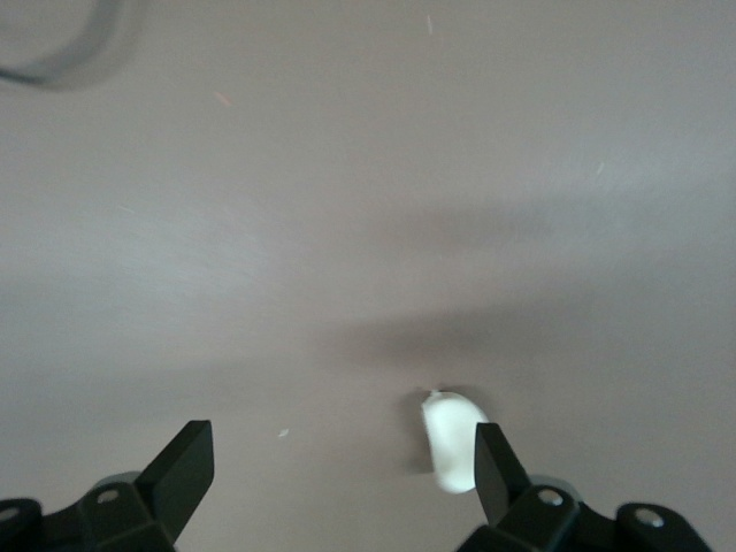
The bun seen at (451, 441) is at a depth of 31 cm.
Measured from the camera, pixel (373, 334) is 32 cm away.
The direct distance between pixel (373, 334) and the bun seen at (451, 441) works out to 9 cm.
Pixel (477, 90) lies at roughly 31 cm from the camera.
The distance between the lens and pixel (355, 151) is 31 cm.
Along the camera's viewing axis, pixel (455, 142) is 31 cm out.
